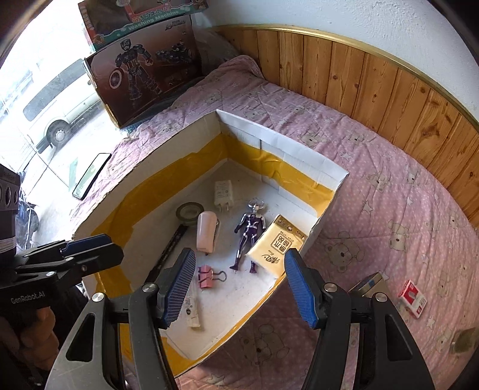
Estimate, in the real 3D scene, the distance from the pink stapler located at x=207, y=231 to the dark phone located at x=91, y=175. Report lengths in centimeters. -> It comes to 46.0 cm.
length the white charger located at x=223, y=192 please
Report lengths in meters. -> About 0.047 m.
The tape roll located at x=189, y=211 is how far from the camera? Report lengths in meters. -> It's roughly 0.302 m from the lens.
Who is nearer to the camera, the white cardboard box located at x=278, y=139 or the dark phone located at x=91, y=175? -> The white cardboard box is closer to the camera.
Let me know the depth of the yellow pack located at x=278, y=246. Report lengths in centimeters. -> 23.7 cm from the camera.
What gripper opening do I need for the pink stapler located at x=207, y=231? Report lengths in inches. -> I'd say 1.1 in.
